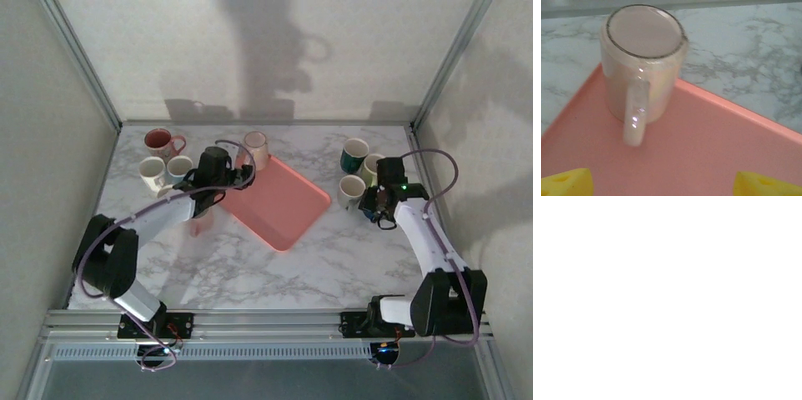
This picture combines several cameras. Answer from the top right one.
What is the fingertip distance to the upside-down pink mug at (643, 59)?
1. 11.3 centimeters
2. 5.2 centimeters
1
